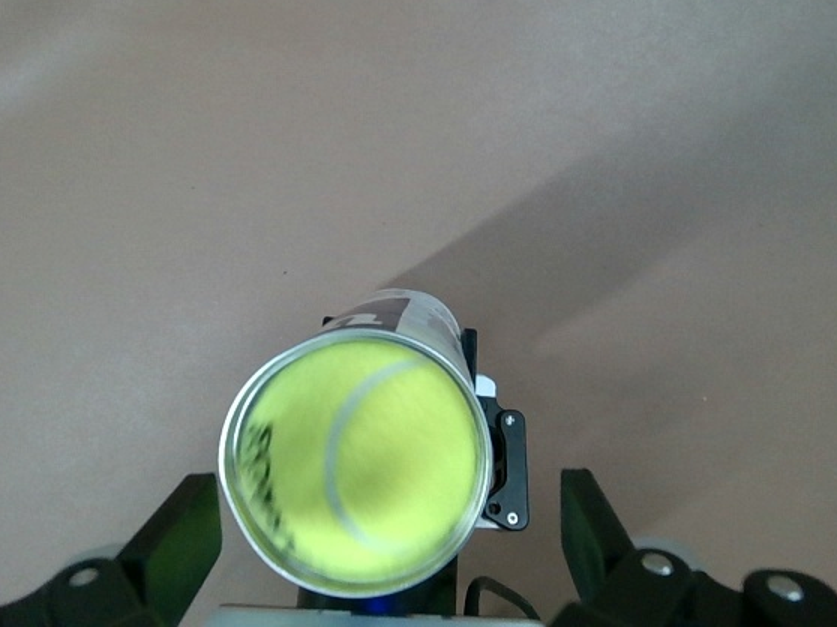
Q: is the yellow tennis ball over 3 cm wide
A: yes
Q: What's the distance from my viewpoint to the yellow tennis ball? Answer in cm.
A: 16.5 cm
